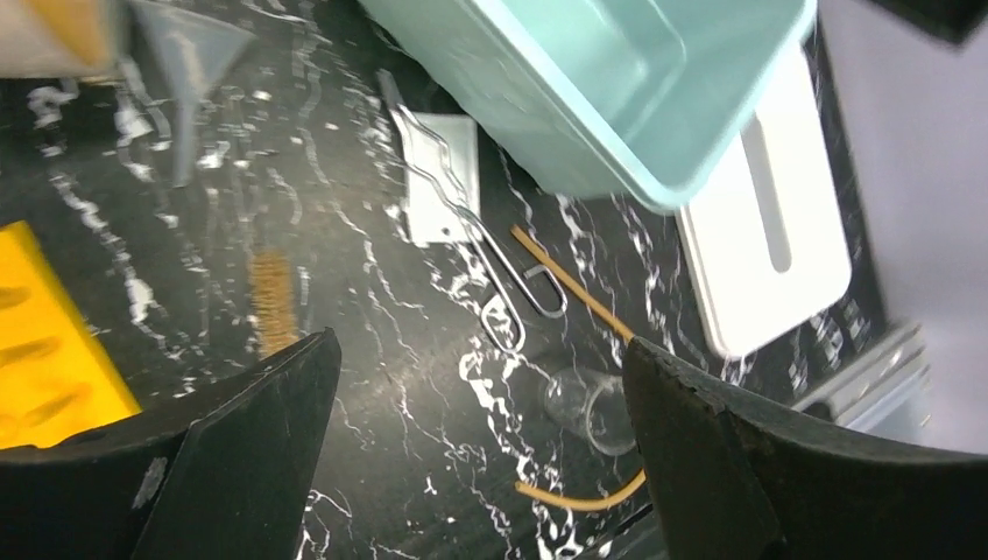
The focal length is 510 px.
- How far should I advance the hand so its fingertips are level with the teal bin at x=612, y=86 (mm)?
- 339 millimeters
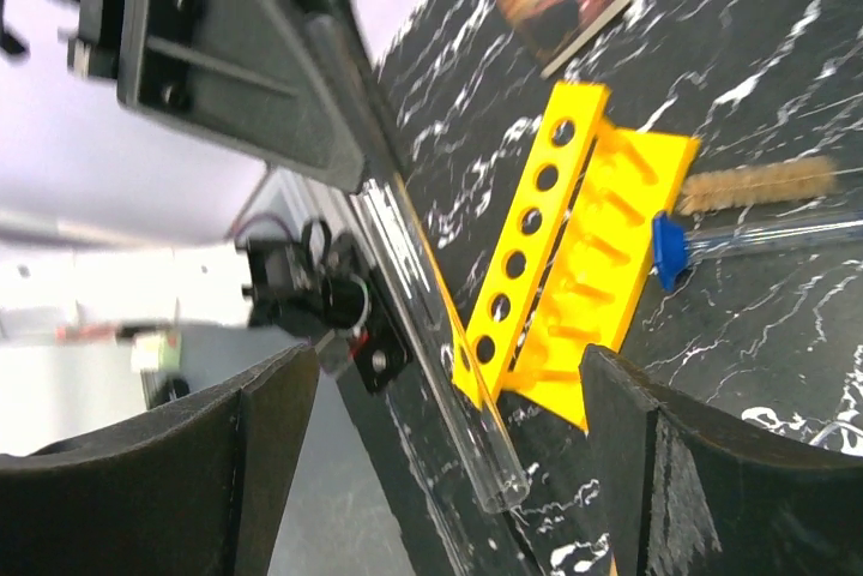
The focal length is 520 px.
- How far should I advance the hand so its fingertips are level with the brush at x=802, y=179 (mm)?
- 179 millimeters
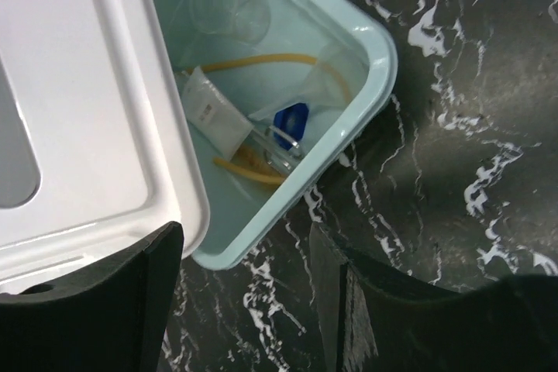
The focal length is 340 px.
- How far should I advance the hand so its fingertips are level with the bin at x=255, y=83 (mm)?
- 261 millimeters
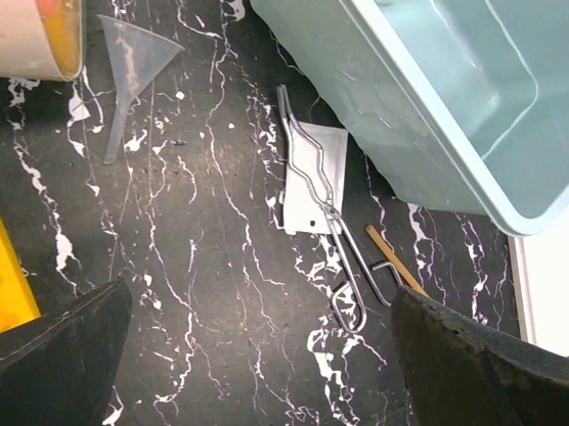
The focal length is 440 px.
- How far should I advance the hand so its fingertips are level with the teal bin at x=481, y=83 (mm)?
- 330 millimeters
